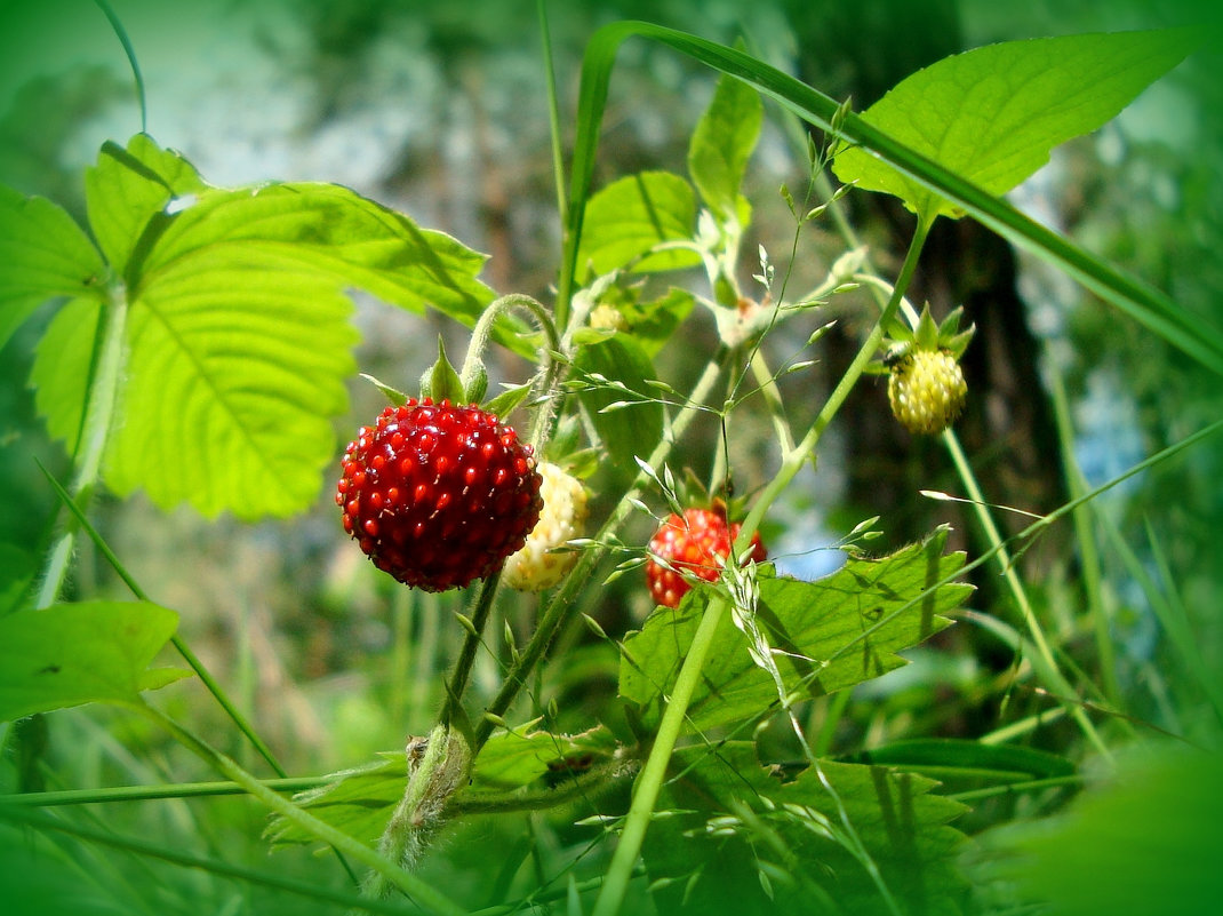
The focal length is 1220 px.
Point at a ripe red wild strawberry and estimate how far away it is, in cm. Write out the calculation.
Location: (438, 493)
Edge pixels: (340, 480), (541, 506)
Span in pixels = √((541 - 340)² + (506 - 480)²) = 203 px
Real span ≈ 1.4 cm
Depth = focal length × real span / span in pixels = 1220 × 1.4 / 203 = 8.4 cm
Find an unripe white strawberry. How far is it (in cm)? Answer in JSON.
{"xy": [549, 533], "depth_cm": 9.1}
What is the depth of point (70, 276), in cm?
11.2
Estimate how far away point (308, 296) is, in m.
0.132
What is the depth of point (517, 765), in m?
0.088
